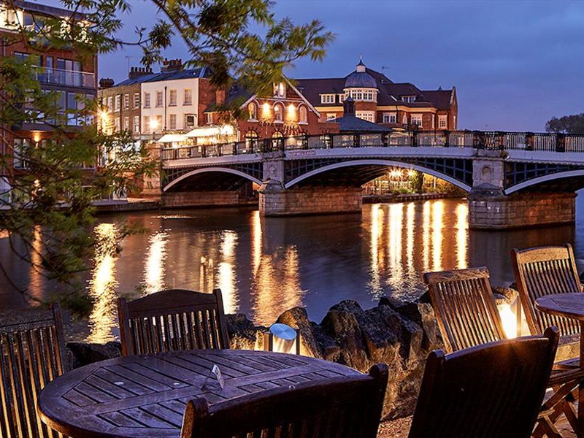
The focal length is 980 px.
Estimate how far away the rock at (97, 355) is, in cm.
539.1
